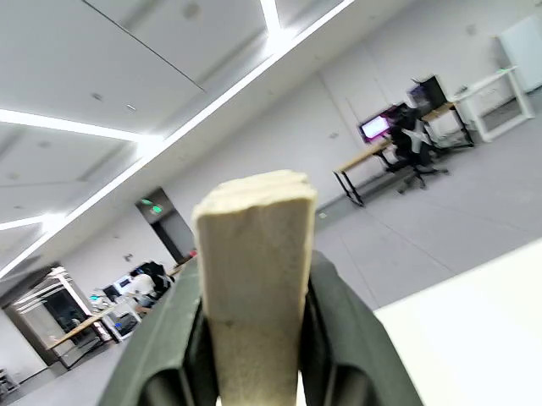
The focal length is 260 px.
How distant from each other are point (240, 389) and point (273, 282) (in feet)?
0.12

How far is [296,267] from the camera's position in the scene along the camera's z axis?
0.06 metres

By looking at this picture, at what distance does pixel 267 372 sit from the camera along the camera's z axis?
7.0cm

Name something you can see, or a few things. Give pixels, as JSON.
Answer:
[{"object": "white bench", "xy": [480, 123]}, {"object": "lit monitor", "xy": [375, 127]}, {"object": "desk", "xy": [362, 157]}, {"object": "office chair", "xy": [416, 139]}, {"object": "green sign", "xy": [158, 209]}]

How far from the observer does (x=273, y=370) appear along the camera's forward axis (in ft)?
0.23

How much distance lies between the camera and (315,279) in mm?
70

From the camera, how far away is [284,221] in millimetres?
56

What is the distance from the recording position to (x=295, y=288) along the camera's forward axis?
2.38 inches

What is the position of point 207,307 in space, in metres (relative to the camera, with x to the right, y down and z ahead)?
(-0.014, 0.020, 0.062)

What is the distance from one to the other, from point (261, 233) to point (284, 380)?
0.04 metres

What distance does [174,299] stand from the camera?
68 millimetres

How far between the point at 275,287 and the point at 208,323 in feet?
0.06

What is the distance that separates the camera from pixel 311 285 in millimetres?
69

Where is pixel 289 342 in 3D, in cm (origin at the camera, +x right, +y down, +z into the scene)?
(0.6, 3.0, 6.6)

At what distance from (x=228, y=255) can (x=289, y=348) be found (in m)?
0.03
